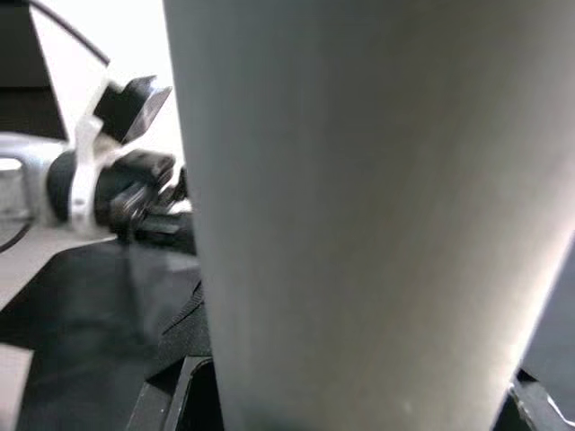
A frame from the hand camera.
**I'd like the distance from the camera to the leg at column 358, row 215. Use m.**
0.045

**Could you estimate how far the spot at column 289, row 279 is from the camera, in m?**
0.051

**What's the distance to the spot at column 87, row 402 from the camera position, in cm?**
22.4

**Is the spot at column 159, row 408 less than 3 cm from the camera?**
No.

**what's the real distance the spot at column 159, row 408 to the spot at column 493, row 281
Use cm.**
5.6

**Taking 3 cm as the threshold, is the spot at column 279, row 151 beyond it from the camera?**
Yes.

